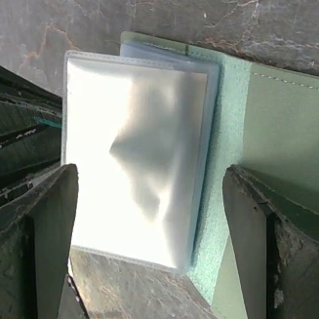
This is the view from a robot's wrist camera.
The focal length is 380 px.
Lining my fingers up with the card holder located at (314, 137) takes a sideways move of 5cm right.
